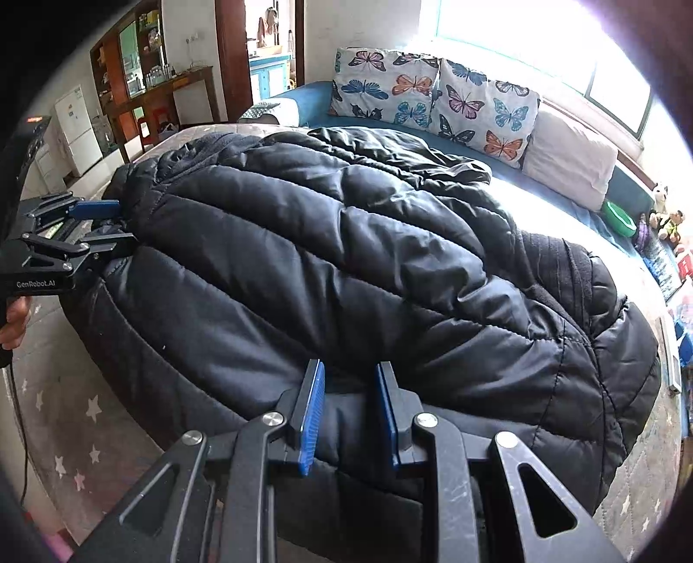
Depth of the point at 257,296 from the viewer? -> 12.3 cm
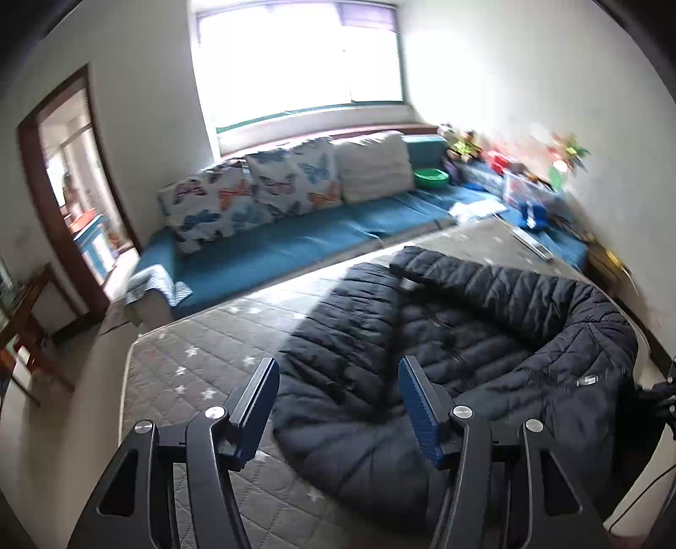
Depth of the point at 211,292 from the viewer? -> 119.0 cm
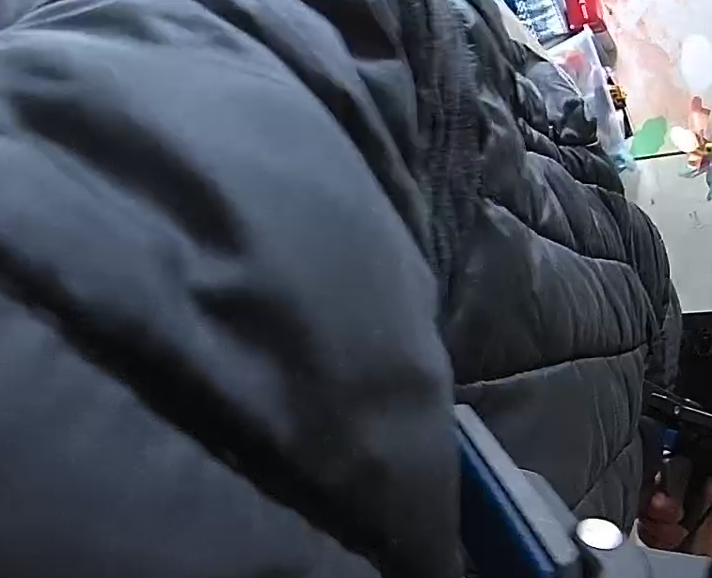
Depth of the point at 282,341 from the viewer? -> 6.4 cm
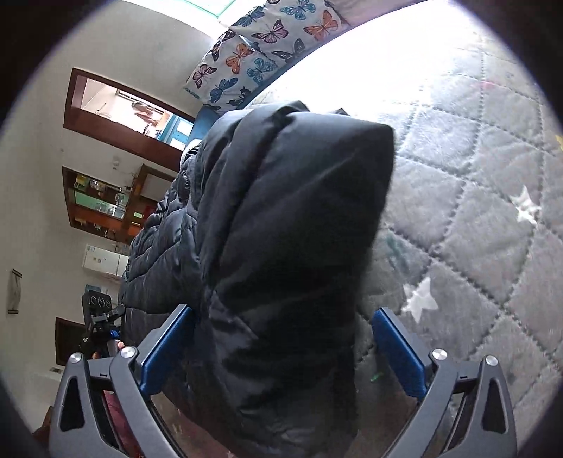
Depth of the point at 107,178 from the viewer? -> 201.7 cm
